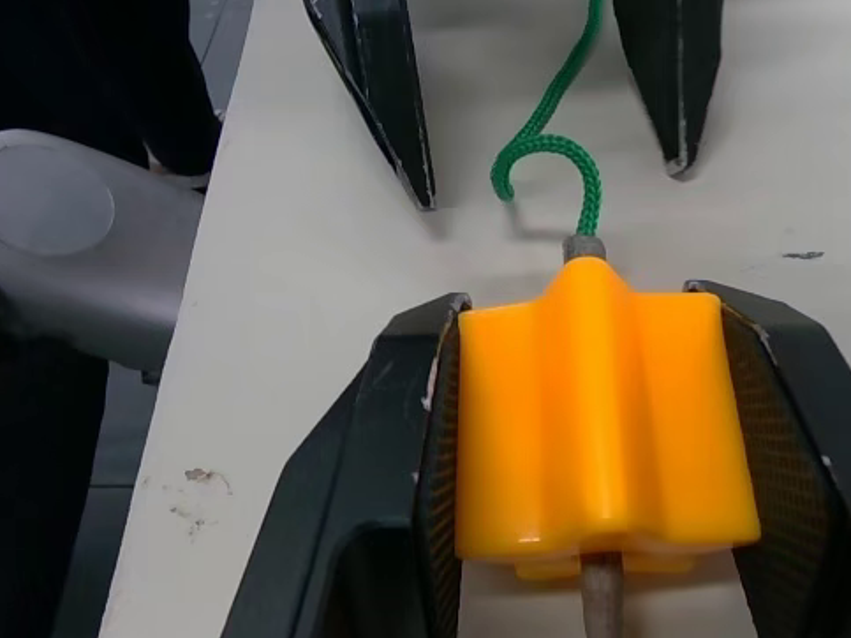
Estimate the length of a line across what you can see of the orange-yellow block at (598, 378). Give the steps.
True size ≈ 3.2 cm
Endpoints: (592, 257), (608, 551)
Apparent size = √((608 − 592)² + (551 − 257)²) = 294 px
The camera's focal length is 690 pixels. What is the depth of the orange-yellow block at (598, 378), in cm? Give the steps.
Depth = focal length × true size ÷ apparent size = 690 × 3.2 ÷ 294 = 7.5 cm
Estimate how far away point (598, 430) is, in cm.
7.0
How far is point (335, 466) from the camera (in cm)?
6.3
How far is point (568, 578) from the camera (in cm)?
8.9
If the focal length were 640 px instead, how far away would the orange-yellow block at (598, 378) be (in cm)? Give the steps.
Depth = focal length × true size ÷ apparent size = 640 × 3.2 ÷ 294 = 7.0 cm
